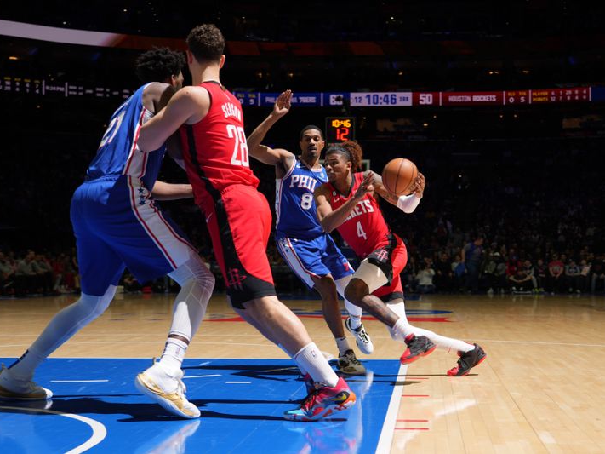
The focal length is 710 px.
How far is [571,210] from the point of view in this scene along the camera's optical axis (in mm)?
28308

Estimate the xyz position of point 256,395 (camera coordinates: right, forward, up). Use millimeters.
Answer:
(-296, 4557, -1083)

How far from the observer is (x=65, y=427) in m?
3.57

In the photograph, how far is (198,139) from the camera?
12.7ft

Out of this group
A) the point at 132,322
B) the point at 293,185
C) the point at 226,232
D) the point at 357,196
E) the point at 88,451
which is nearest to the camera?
the point at 88,451

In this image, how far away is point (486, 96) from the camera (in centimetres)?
2932

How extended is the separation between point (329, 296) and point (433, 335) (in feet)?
3.15

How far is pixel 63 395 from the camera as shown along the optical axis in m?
4.54

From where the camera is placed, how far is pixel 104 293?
4210 millimetres

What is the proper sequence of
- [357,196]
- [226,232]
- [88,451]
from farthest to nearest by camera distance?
[357,196] > [226,232] > [88,451]

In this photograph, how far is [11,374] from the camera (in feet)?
14.1

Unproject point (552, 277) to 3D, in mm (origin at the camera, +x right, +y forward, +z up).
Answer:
(6965, 19917, -1398)

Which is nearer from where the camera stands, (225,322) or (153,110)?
(153,110)

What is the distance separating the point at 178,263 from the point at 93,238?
0.58m

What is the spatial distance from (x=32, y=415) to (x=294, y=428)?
148 cm

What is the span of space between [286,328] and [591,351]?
4.45 m

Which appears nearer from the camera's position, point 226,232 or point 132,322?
point 226,232

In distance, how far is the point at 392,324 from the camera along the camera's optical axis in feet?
17.6

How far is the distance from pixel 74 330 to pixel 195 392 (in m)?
0.91

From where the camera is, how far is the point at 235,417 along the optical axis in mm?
3849

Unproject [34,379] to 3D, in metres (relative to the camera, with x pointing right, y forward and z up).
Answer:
(-1.98, 5.20, -1.12)

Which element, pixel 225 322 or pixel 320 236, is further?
pixel 225 322

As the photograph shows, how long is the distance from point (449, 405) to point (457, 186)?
28470 mm
